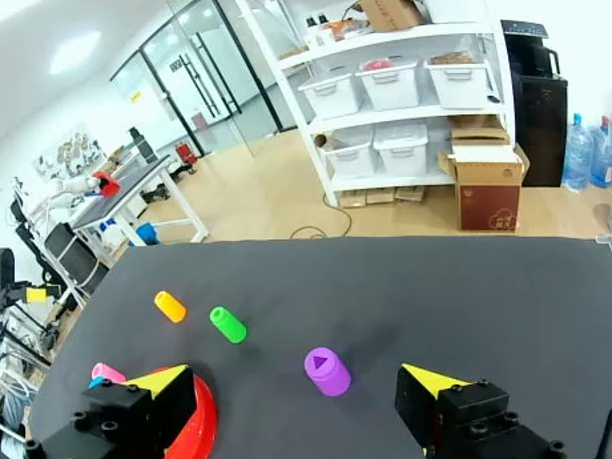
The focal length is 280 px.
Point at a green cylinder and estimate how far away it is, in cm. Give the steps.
Location: (221, 317)
Opposite edges: (213, 309), (243, 339)
Size in pixels = sqrt((243 - 213)^2 + (339 - 309)^2) = 42 px
True size ≈ 5.8 cm
Depth = focal length * true size / size in pixels = 280 * 5.8 / 42 = 38.7 cm
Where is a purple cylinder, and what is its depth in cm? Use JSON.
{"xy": [325, 367], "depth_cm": 24.5}
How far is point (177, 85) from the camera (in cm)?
353.9
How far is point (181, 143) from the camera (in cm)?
416.2
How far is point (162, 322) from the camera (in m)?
0.47
